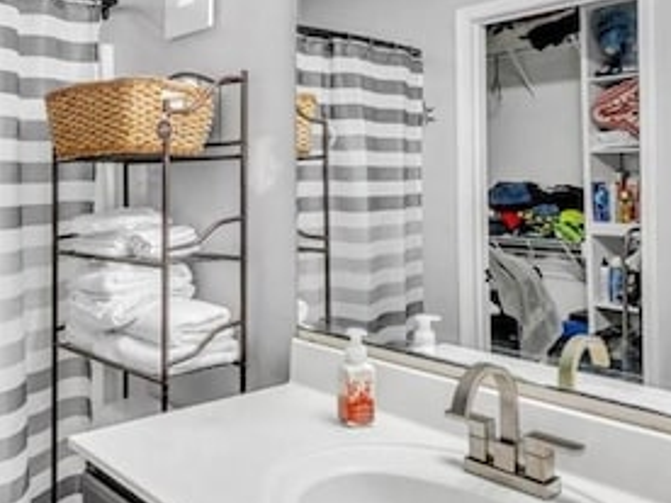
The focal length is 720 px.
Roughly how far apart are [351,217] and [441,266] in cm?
24

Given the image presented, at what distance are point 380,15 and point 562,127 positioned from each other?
0.45 metres

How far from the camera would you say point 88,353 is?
180 cm

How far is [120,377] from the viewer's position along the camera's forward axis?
2153mm

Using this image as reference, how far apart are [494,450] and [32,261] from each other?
144 centimetres

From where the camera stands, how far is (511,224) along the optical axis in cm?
122

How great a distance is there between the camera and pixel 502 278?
125 cm

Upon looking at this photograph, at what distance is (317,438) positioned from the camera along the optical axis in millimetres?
1260

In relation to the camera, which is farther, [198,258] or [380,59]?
[198,258]

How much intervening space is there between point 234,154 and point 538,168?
2.57ft

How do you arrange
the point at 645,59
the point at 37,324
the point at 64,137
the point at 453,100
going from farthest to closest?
the point at 37,324
the point at 64,137
the point at 453,100
the point at 645,59

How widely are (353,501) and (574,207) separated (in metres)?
0.56

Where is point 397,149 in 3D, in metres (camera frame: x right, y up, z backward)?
(0.12, 0.20, -1.38)

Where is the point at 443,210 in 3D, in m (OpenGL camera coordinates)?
(0.19, 0.08, -1.31)

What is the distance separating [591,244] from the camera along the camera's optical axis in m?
1.11

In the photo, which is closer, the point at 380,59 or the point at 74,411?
the point at 380,59

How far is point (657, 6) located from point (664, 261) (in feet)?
1.17

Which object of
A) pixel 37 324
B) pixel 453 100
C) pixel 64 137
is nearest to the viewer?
pixel 453 100

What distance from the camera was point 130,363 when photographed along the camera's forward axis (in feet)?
5.47

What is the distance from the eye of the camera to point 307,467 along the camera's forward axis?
1147 mm

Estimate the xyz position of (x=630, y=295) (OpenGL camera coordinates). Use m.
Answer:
(0.42, -0.06, -1.08)

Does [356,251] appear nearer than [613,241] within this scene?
No

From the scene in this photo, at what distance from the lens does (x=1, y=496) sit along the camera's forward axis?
1.93 meters
